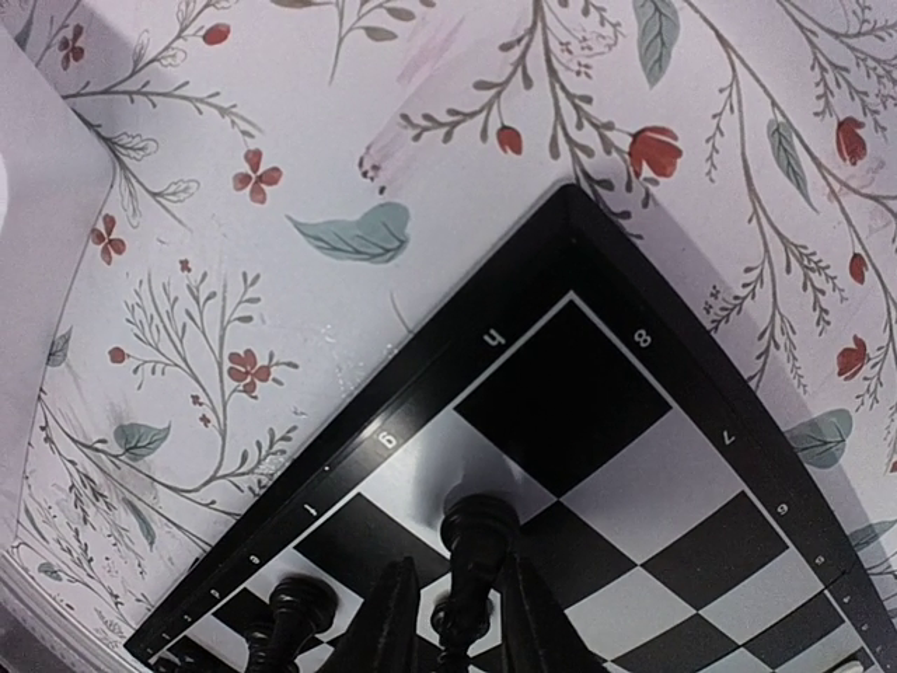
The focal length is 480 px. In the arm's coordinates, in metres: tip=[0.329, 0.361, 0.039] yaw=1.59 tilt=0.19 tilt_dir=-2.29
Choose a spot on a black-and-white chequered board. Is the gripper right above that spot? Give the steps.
Black-and-white chequered board: at (683, 539)
Spot straight below the gripper: (456, 578)
Gap right in the picture: about 0.054 m
Gap up in the picture: about 0.000 m
Picture right, in the arm's axes = (cos(yaw), sin(yaw)) = (cos(1.59), sin(1.59)) = (-0.019, 1.000)
Picture up, in the arm's axes = (-sin(yaw), cos(yaw)) = (-1.000, -0.019)
Move = gap right * picture right + gap up * picture up = 0.054 * (-0.019, 1.000) + 0.000 * (-1.000, -0.019) = (-0.001, 0.054) m
New position = tip + move = (0.329, 0.361) + (-0.001, 0.054) = (0.328, 0.415) m
Distance to move = sqrt((-0.001)^2 + 0.054^2) = 0.054 m
Lined up (within 0.02 m)? 0.054 >= 0.02, so no
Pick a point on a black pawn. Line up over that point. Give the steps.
Black pawn: at (481, 526)
Spot straight below the gripper: (456, 578)
Gap right in the picture: about 0.005 m
Gap up in the picture: about 0.011 m
Picture right, in the arm's axes = (cos(yaw), sin(yaw)) = (cos(1.59), sin(1.59)) = (-0.019, 1.000)
Picture up, in the arm's axes = (-sin(yaw), cos(yaw)) = (-1.000, -0.019)
Move = gap right * picture right + gap up * picture up = 0.005 * (-0.019, 1.000) + 0.011 * (-1.000, -0.019) = (-0.011, 0.005) m
New position = tip + move = (0.329, 0.361) + (-0.011, 0.005) = (0.318, 0.366) m
Distance to move = sqrt((-0.011)^2 + 0.005^2) = 0.012 m
Lined up before moving (within 0.02 m)? 0.012 < 0.02, so yes
